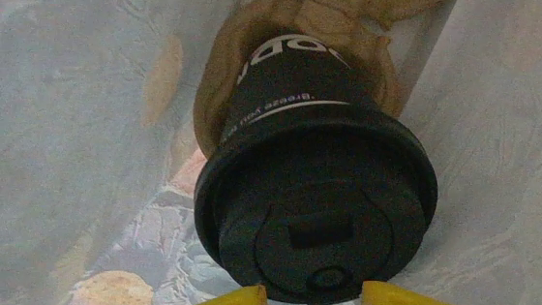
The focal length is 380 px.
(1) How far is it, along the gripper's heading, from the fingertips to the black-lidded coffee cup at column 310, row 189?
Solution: Along the tool axis, the black-lidded coffee cup at column 310, row 189 sits beyond the tool tip by 1.9 cm.
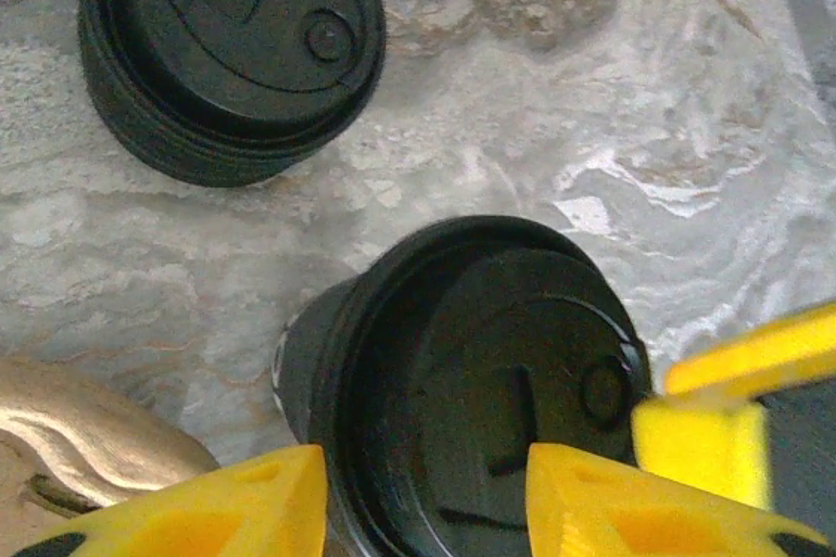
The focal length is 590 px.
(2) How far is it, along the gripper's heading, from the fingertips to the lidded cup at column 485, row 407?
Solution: Along the tool axis, the lidded cup at column 485, row 407 sits beyond the tool tip by 2.5 cm.
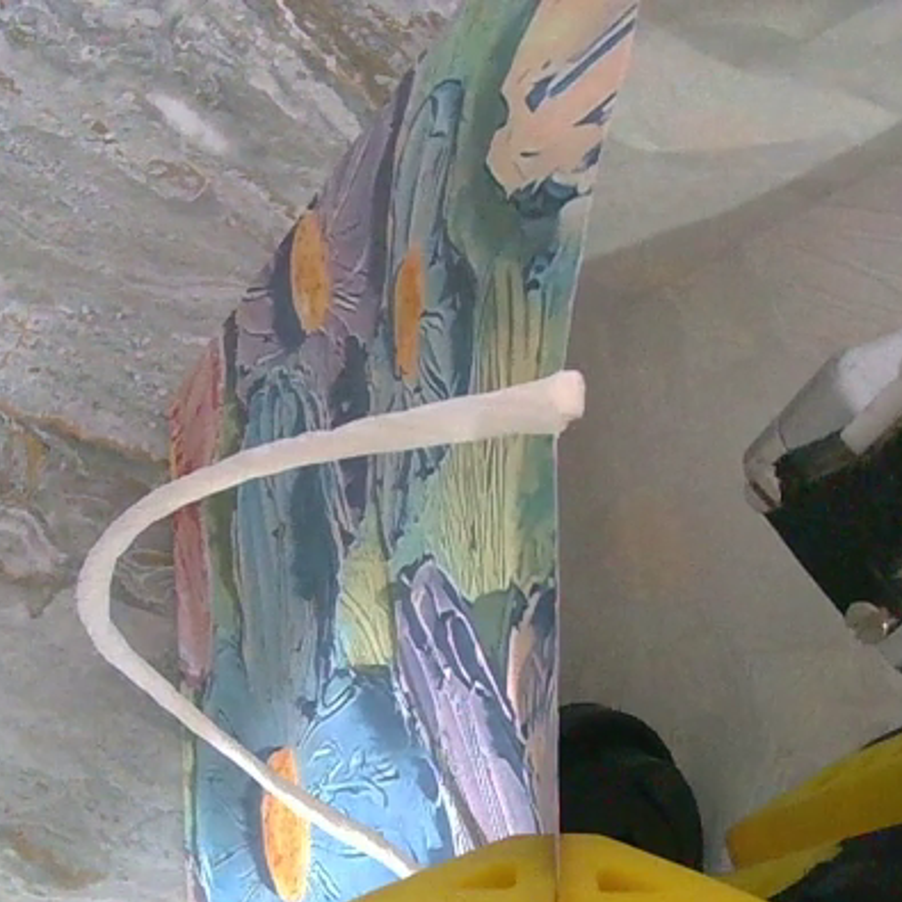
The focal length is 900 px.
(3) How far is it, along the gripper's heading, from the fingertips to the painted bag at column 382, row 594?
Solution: Along the tool axis, the painted bag at column 382, row 594 sits beyond the tool tip by 5.0 cm.
